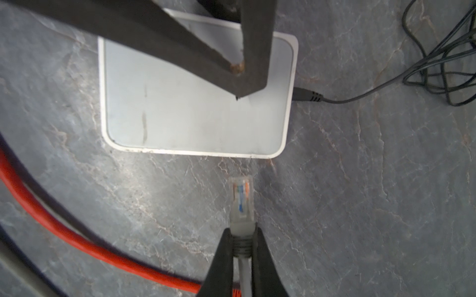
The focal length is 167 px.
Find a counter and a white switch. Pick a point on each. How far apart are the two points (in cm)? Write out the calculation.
Counter: at (361, 180), depth ≈ 15.1 cm
White switch: at (192, 115), depth ≈ 9.4 cm
Difference in the image plane ≈ 14.3 cm
Depth difference = 15.1 - 9.4 = 5.7 cm
Straight-line distance = sqrt(difference in the image plane^2 + depth difference^2) = sqrt(14.3^2 + 5.7^2) = 15.4 cm
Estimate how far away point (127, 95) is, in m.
0.09
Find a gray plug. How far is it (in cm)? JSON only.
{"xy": [240, 198], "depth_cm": 8.3}
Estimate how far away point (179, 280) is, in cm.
13.3
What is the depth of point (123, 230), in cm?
11.9
